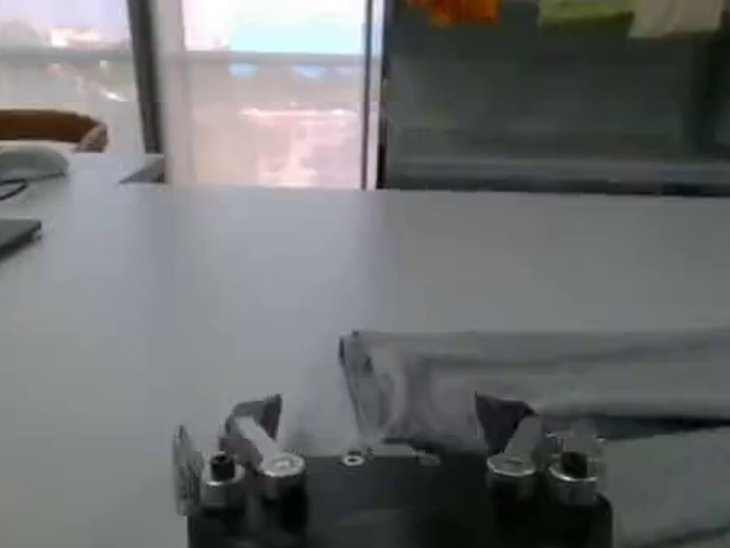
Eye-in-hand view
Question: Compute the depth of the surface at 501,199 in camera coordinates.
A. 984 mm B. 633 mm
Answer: B. 633 mm

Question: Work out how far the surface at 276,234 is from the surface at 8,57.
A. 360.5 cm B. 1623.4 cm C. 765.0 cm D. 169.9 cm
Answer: D. 169.9 cm

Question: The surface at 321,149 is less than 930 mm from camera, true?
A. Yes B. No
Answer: B. No

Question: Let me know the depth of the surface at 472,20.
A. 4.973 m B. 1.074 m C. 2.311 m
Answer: B. 1.074 m

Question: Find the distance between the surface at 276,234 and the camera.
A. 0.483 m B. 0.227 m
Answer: A. 0.483 m

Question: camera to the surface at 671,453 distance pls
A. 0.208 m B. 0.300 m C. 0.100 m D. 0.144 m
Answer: A. 0.208 m

